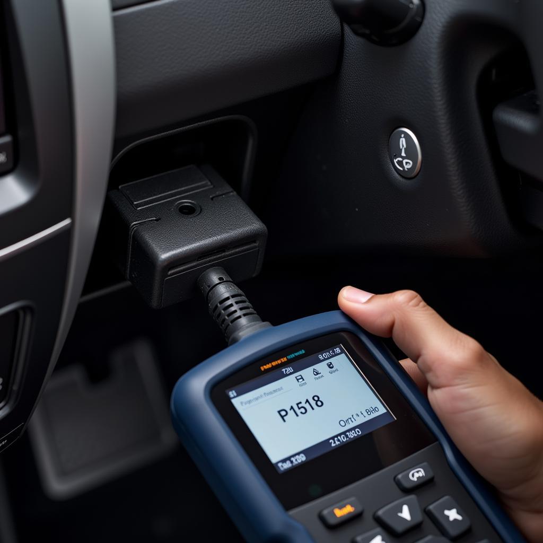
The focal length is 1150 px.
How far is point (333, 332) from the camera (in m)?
0.464
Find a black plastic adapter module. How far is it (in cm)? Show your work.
Pixel: (182, 233)
Opposite edges: (112, 233), (266, 231)
Size in the image = sqrt((266 - 112)^2 + (233 - 231)^2) = 154 px
Physical size: about 6.4 cm
Depth = focal length * physical size / size in the image = 1150 * 6.4 / 154 = 47.8 cm
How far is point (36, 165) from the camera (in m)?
0.410
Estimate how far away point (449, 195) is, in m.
0.452
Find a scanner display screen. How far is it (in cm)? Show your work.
Pixel: (308, 406)
Opposite edges: (240, 414), (378, 396)
Size in the image = sqrt((378 - 240)^2 + (414 - 396)^2) = 139 px
Physical size: about 5.5 cm
Depth = focal length * physical size / size in the image = 1150 * 5.5 / 139 = 45.5 cm
